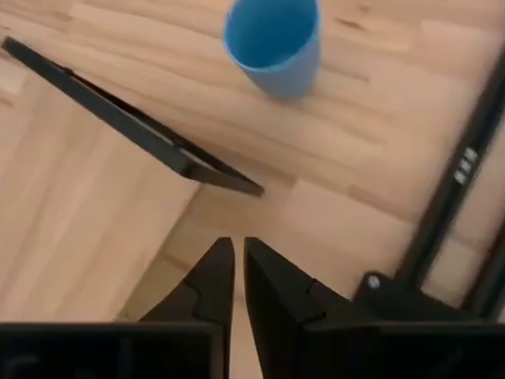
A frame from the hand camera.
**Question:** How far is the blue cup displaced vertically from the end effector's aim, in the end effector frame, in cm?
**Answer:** 7.6 cm up

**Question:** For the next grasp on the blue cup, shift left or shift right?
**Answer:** right

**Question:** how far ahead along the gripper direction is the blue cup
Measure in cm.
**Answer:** 28.6 cm

